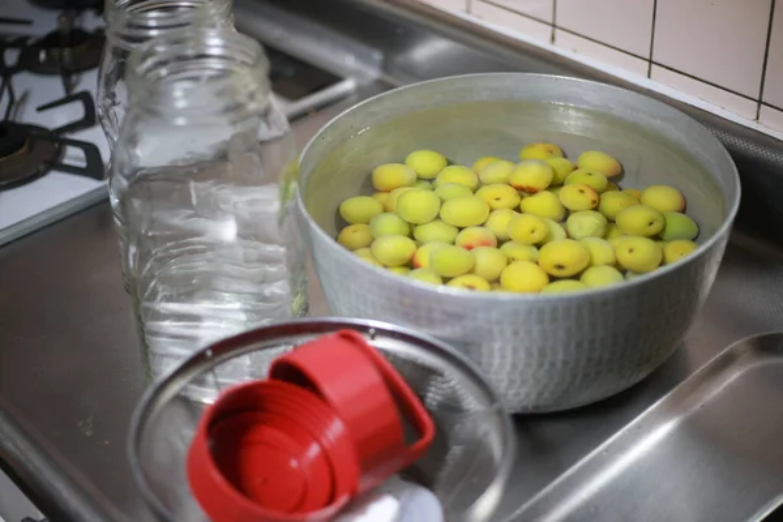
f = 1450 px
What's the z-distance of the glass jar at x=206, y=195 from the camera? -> It's about 104 cm away.
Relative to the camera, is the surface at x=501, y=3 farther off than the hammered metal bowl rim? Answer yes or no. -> Yes.
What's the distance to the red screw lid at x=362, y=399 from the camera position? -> It's 84 cm away.
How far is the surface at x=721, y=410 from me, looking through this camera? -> Its depth is about 101 cm.
